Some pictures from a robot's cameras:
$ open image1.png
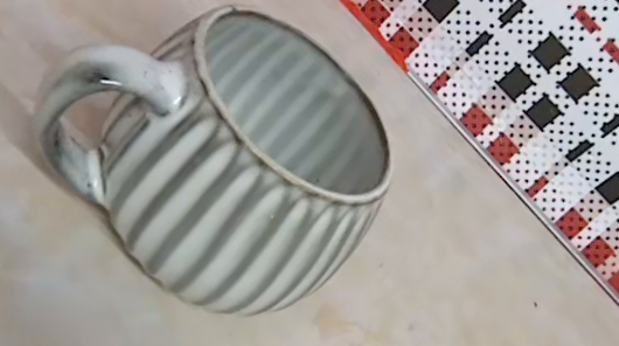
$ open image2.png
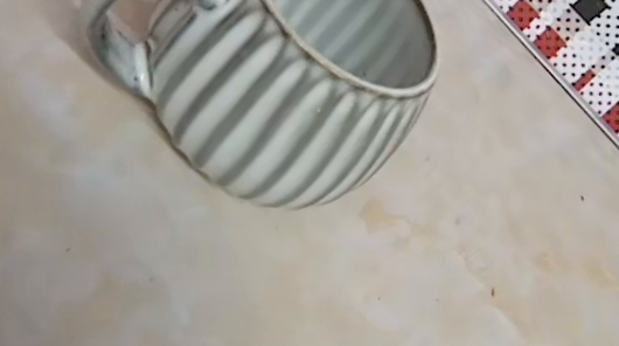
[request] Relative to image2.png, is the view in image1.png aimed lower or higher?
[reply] higher
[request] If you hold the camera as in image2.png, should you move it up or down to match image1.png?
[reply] up
